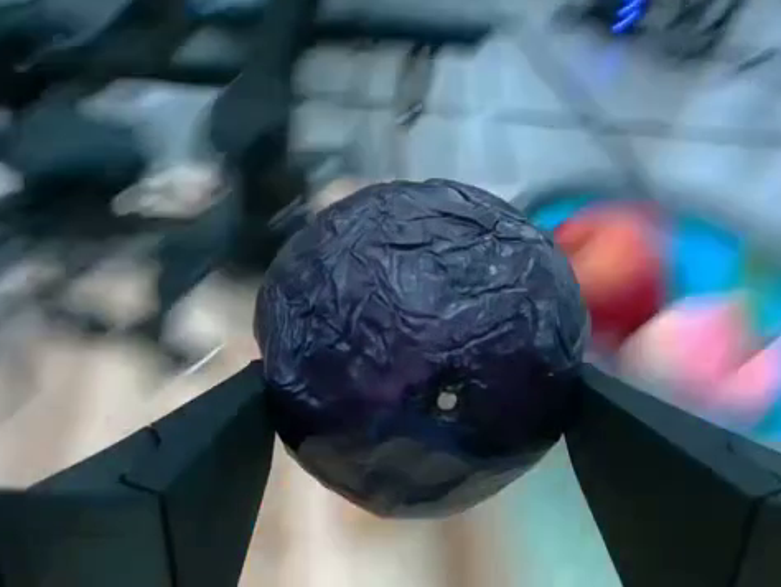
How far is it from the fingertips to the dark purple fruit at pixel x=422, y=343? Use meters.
0.028 meters
